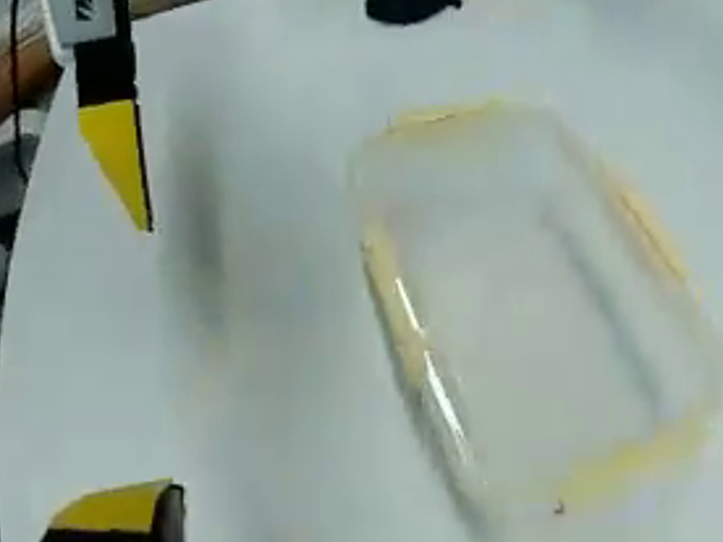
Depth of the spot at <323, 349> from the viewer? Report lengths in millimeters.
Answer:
About 271 millimeters from the camera.
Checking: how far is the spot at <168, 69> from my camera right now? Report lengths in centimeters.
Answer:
42.8 centimeters.
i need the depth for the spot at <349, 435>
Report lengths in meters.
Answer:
0.246 meters or so.
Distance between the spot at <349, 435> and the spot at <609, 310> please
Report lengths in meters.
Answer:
About 0.146 meters.
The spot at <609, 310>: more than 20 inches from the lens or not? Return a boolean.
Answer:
False
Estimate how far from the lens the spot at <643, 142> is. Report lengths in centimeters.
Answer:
About 33.0 centimeters from the camera.
